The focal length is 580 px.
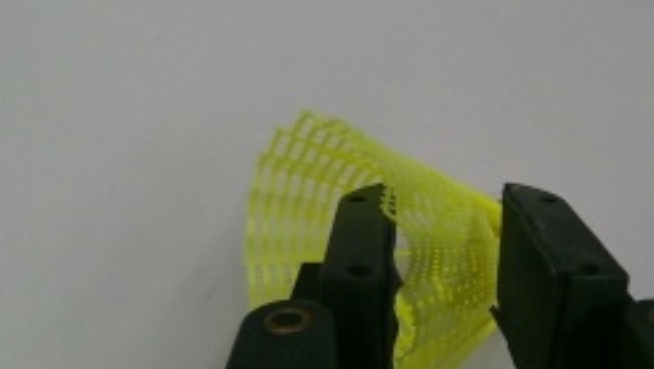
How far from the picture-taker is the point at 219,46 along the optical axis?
195 millimetres

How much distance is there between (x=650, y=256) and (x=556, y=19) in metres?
0.096

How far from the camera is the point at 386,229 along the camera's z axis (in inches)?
3.72

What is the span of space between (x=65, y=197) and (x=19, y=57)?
0.176 ft

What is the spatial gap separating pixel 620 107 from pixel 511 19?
0.050 m

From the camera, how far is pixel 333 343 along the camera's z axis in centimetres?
6.8

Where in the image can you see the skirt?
(301, 195)

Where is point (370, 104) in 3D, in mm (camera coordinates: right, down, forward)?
(14, -25, 183)

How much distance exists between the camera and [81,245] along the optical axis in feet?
0.515

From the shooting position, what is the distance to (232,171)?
169 mm

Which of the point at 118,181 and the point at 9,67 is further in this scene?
the point at 9,67

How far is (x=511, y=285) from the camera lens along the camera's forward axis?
9.5 cm

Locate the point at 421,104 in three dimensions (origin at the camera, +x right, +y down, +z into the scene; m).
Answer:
(0.030, -0.025, 0.183)

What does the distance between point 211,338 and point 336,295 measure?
0.074 m

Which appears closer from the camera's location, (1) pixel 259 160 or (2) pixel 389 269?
(2) pixel 389 269

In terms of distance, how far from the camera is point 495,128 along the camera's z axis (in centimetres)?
17.9

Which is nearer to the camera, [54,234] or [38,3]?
[54,234]

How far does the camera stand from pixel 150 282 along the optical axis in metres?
0.151
